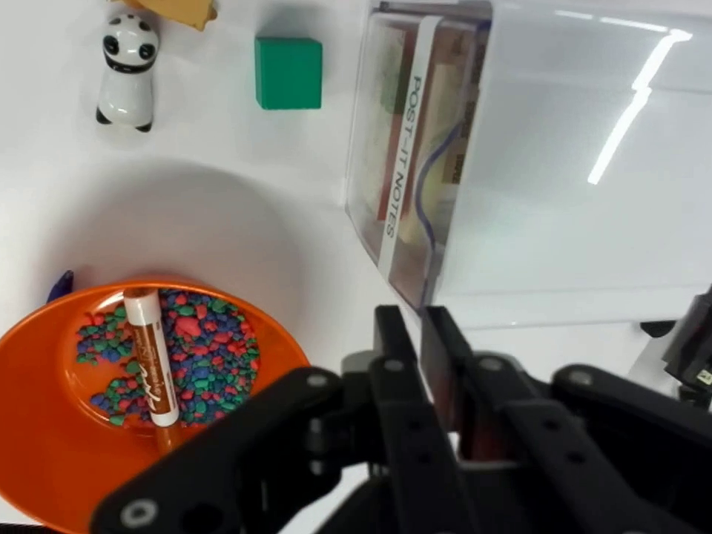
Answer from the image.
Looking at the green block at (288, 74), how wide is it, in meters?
About 0.033 m.
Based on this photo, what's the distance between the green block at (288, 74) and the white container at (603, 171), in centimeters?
Around 14.6 cm.
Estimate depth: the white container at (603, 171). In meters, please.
It's about 0.193 m away.
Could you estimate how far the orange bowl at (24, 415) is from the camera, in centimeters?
30.7 cm or so.
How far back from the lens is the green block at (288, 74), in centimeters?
About 26.1 cm from the camera.
